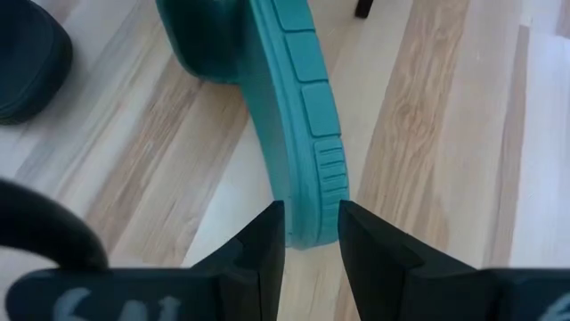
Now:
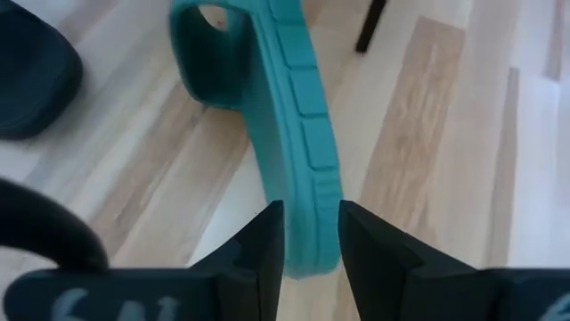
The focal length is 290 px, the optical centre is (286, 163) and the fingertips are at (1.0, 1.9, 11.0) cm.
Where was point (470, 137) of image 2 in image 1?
[477, 103]
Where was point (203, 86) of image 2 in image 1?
[197, 60]
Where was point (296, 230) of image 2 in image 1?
[298, 199]
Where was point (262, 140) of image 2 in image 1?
[261, 113]
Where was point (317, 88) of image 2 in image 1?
[316, 52]
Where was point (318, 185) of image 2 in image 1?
[320, 153]
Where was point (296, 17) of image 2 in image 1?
out of view
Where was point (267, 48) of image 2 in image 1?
[261, 12]
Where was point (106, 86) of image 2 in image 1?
[99, 63]
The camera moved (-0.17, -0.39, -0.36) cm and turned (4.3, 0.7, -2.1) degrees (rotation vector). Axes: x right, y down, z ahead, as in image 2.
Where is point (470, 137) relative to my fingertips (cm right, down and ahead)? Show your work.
In image 1: (477, 103)
Lens distortion: small
Corrected for the turn = (477, 103) rotated by (-4.3, -0.7, 2.1) degrees = (471, 133)
Shift in y = 133 - 137 = -4 px, too small to triangulate
Depth by eye ≈ 23.4 cm
Right of the camera ≈ 15.0 cm
Down from the camera ≈ -2.1 cm
Offset = (right, down, depth) - fingertips = (15.0, -2.1, 23.4) - (1.0, 1.9, 11.0) = (14.0, -4.0, 12.4) cm
Between the fingers? no
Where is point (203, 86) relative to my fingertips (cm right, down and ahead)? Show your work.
In image 1: (197, 60)
Lens distortion: small
Corrected for the turn = (197, 60) rotated by (-4.3, -0.7, 2.1) degrees = (199, 80)
Shift in y = 80 - 86 = -6 px, too small to triangulate
Depth by eye ≈ 20.9 cm
Right of the camera = (x - centre x) * depth / focal length = (203 - 286) * 20.9 / 290 = -6.0 cm
Down from the camera = (y - centre y) * depth / focal length = (86 - 163) * 20.9 / 290 = -5.5 cm
Offset = (right, down, depth) - fingertips = (-6.0, -5.5, 20.9) - (1.0, 1.9, 11.0) = (-7.0, -7.4, 9.9) cm
Between the fingers? no
